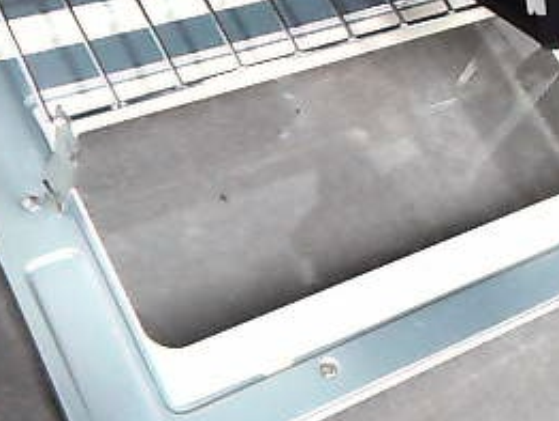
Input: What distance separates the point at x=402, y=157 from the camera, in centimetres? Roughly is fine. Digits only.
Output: 44
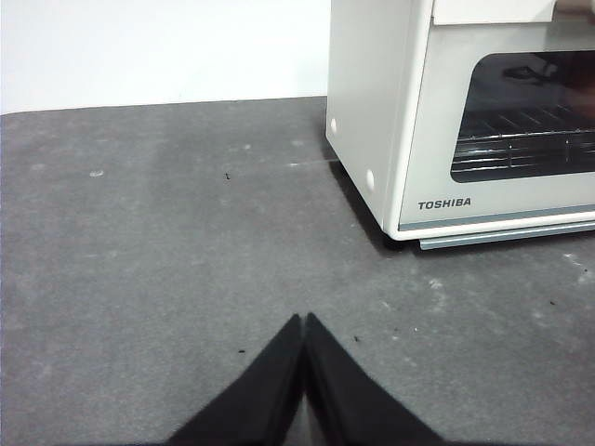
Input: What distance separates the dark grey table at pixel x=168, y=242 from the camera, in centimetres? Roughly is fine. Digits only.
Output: 36
